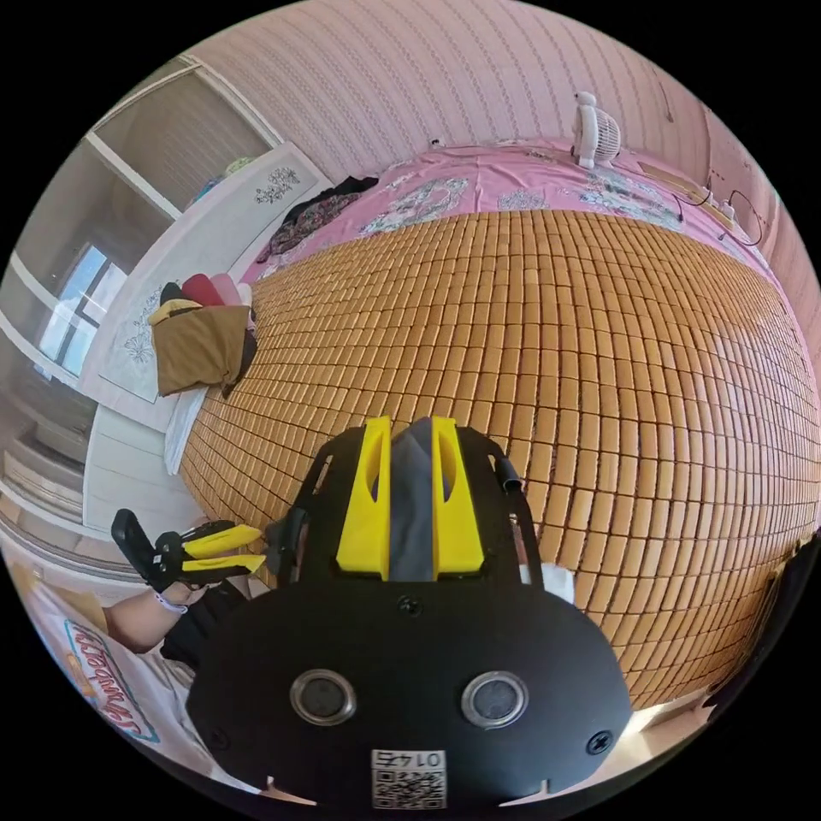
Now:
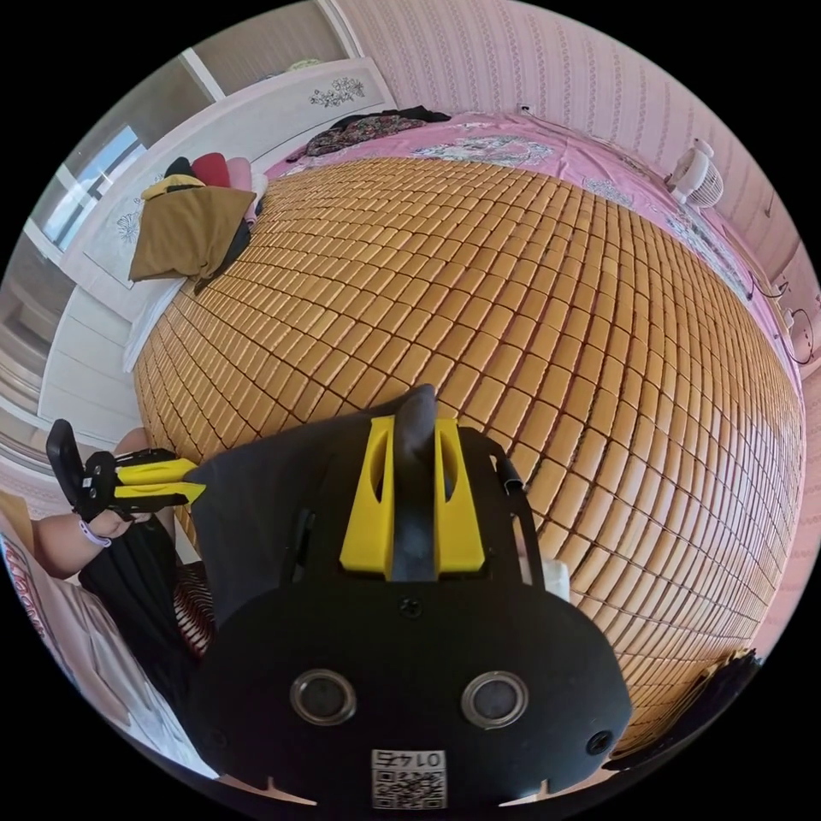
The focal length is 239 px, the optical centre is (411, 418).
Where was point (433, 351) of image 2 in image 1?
[418, 395]
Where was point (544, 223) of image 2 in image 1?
[472, 264]
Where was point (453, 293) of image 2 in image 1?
[421, 349]
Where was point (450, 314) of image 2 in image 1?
[423, 365]
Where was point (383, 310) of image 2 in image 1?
[377, 377]
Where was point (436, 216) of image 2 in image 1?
[393, 291]
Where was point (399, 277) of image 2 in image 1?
[382, 349]
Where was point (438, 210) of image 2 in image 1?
[393, 285]
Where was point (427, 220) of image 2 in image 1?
[387, 297]
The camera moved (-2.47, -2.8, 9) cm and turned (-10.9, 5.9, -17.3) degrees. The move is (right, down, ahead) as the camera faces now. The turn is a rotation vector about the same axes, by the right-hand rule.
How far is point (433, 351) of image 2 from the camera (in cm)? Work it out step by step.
In image 1: (418, 395)
Lens distortion: small
With the camera's turn undone = (418, 395) rotated by (10.9, -5.9, 17.3) degrees = (407, 348)
Shift in x = 407 - 433 = -26 px
Pixels from centre = 407 - 411 = -4 px
Depth = (focal length * move right - pixels from centre * move ahead) / shift = (239 * (-2.47) - (-4) * 9) / (-26) = (-590.33 - (-36)) / (-26) = -554.33 / (-26) = 21.3 cm
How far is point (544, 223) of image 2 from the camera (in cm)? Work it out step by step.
In image 1: (472, 264)
Lens distortion: too large to triangulate
Depth by eye: about 23.7 cm
